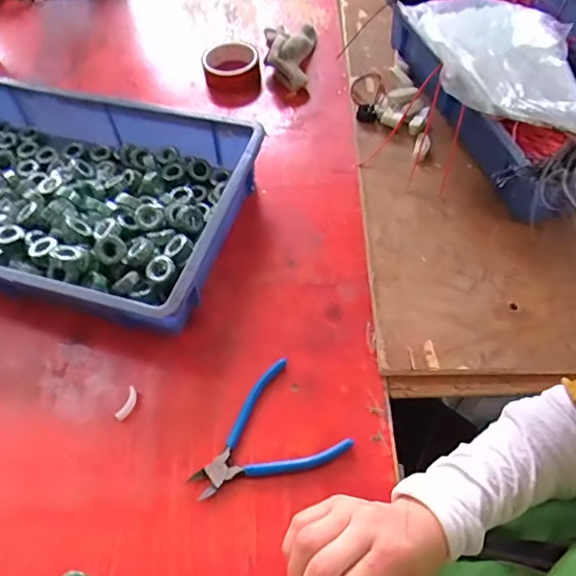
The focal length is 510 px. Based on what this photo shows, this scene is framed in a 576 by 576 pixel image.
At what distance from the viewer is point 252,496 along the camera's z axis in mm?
461

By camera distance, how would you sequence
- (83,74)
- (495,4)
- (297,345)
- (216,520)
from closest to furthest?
1. (216,520)
2. (297,345)
3. (495,4)
4. (83,74)

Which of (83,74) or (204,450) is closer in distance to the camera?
(204,450)

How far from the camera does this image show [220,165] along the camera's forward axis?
2.256 feet

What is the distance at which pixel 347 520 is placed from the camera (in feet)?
1.13

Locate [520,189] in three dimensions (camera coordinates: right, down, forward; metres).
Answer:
(0.273, -0.116, 0.599)

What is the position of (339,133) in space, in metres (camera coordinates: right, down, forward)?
(0.074, -0.220, 0.729)

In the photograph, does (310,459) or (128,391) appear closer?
(310,459)

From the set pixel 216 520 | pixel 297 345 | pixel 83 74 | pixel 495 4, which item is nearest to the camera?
pixel 216 520

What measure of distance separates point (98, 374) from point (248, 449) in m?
0.18

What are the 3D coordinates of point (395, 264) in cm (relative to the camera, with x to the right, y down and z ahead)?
(12.3, -2.7, 58.2)

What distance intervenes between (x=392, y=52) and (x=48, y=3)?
0.64 m

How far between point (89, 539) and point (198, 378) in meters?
0.17

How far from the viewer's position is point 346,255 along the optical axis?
0.61 m

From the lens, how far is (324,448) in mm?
489

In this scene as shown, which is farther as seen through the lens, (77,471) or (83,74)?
(83,74)

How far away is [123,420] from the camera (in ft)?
1.67

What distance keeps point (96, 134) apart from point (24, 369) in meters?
0.35

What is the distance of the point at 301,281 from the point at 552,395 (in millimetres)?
281

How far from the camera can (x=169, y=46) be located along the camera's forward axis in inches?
36.71

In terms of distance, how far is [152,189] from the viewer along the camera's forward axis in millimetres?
638

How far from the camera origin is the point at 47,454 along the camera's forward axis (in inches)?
19.32

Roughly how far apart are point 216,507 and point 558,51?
697mm
